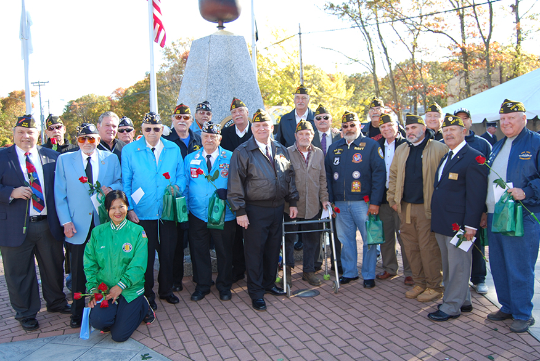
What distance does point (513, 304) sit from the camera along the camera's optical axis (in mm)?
3849

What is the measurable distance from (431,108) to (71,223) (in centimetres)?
441

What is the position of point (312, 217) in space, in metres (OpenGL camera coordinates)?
(0.54, -0.47, -5.04)

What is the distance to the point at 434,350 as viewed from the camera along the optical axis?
348cm

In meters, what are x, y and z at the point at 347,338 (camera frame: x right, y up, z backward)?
(0.74, -1.49, -3.76)

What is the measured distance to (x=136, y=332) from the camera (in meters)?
3.92

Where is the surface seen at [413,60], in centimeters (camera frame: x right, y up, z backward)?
(701, 589, -1921)

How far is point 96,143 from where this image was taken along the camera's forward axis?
14.1 ft

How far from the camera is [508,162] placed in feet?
12.5

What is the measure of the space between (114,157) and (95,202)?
21.8 inches

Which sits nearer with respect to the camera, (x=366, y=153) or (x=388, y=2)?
(x=366, y=153)

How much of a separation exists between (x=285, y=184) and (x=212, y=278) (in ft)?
6.32

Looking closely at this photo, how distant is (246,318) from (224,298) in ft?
1.92

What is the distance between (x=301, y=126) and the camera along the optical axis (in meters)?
4.92

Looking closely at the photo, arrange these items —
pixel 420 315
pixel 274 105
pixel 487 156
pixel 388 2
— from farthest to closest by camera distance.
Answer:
1. pixel 274 105
2. pixel 388 2
3. pixel 487 156
4. pixel 420 315

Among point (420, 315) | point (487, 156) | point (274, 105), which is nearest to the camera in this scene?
point (420, 315)

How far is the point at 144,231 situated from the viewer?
422 cm

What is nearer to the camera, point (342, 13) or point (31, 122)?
point (31, 122)

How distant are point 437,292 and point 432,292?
0.06m

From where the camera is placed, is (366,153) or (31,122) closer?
(31,122)

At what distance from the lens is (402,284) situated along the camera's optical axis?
16.8 feet

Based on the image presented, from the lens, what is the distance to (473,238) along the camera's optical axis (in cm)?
392

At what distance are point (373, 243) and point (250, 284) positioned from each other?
1575 mm
